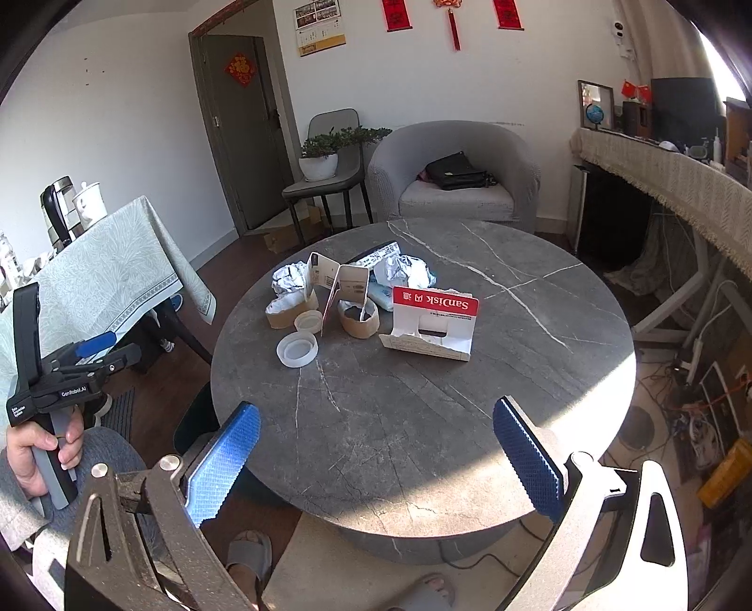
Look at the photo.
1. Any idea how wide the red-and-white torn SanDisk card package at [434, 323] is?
It measures about 2.9 inches.
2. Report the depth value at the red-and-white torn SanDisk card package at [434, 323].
10.0 inches, roughly.
